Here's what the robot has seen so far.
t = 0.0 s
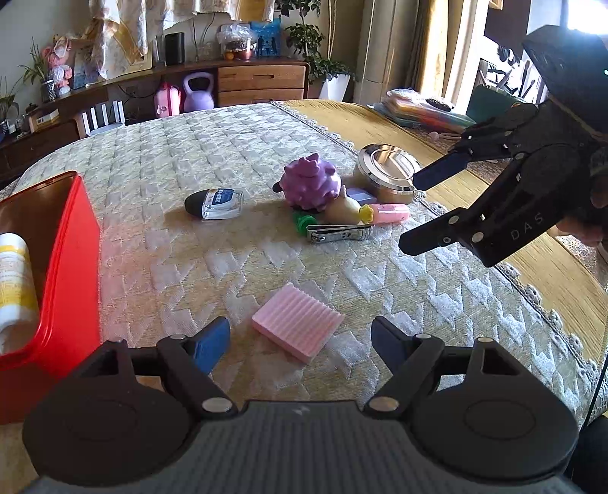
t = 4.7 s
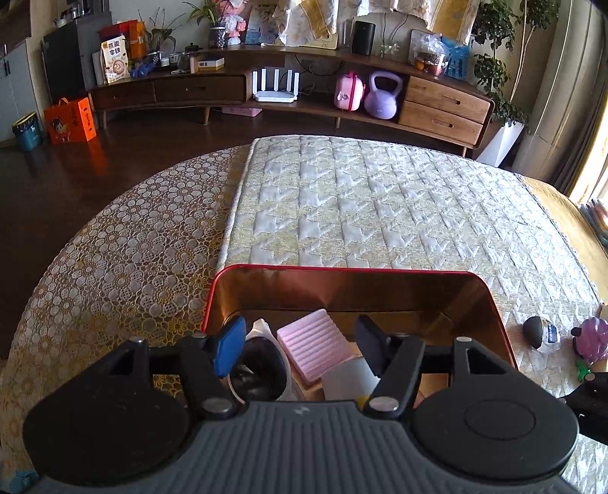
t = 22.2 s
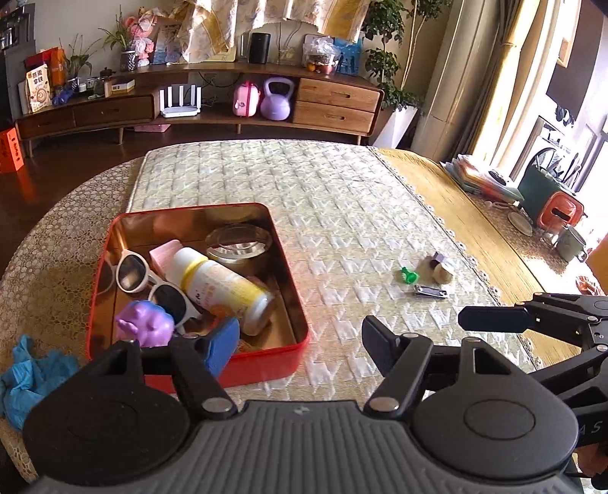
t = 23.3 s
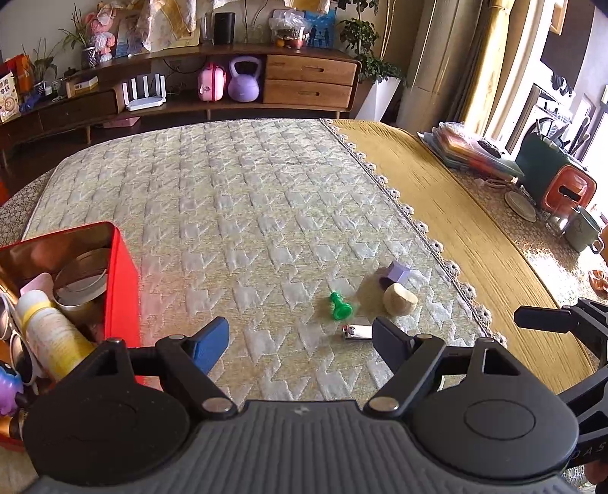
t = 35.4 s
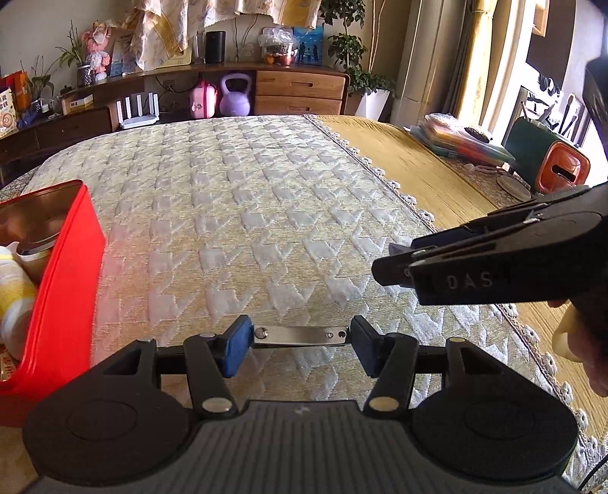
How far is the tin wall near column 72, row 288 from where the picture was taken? 136 mm.
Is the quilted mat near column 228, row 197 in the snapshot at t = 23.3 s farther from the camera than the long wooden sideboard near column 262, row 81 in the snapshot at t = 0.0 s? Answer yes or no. No.
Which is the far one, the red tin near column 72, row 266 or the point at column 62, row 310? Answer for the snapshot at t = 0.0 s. The red tin near column 72, row 266.
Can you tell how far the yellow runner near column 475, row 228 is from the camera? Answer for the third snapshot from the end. 503 mm.
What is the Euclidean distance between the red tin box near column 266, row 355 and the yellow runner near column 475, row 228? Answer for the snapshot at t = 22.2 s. 504 mm.
